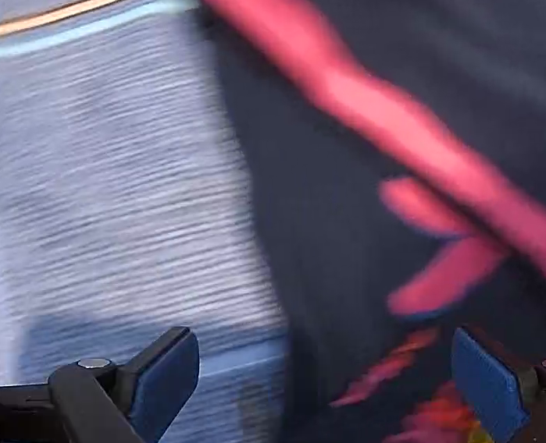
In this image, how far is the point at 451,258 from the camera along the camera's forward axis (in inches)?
8.61

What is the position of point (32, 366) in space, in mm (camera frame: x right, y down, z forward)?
(-90, 54, 199)

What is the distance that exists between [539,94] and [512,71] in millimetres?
16

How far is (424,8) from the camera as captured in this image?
0.246 meters

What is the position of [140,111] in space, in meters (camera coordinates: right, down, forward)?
(-0.053, -0.043, 0.226)

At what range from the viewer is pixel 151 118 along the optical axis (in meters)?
0.226

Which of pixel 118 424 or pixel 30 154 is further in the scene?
pixel 30 154

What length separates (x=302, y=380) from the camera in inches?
8.05

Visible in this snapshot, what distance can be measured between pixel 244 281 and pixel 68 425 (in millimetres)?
132

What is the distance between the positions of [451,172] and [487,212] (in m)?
0.022

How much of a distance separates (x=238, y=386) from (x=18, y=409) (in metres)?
0.121

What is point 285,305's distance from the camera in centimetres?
21.2

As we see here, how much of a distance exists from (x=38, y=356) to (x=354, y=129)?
0.150 m

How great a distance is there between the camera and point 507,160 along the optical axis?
0.751 feet

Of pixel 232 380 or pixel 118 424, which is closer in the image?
pixel 118 424

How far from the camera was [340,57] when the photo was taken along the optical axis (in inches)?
9.24

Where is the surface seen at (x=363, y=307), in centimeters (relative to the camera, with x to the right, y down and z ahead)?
(3.3, 3.2, 21.2)

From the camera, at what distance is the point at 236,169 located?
0.730 ft

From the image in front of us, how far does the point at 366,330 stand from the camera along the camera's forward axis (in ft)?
0.688

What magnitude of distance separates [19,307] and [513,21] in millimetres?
250
